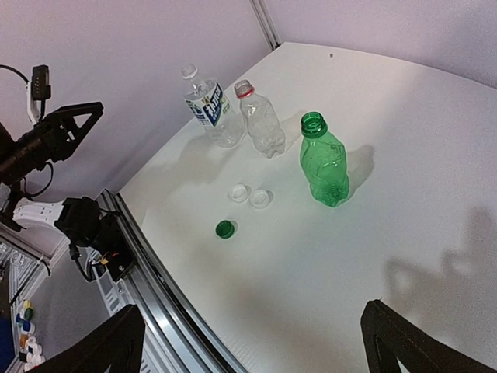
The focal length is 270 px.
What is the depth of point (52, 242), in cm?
61.8
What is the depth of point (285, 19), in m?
0.720
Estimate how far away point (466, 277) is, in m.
0.249
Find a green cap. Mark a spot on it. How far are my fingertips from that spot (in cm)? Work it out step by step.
Where the fingertips would meet: at (252, 322), depth ≈ 9.3 cm
Green cap: at (314, 127), depth ≈ 29.4 cm
Forward = object depth − fingertip depth = 29.4 − 9.3 = 20.1 cm
Right of the fingertips ≈ 7.4 cm
Down from the fingertips ≈ -11.9 cm
Total distance = √(forward² + right² + down²) = √(20.1² + 7.4² + (-11.9)²) = 24.5 cm
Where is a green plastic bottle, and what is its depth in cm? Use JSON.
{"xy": [323, 157], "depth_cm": 31.7}
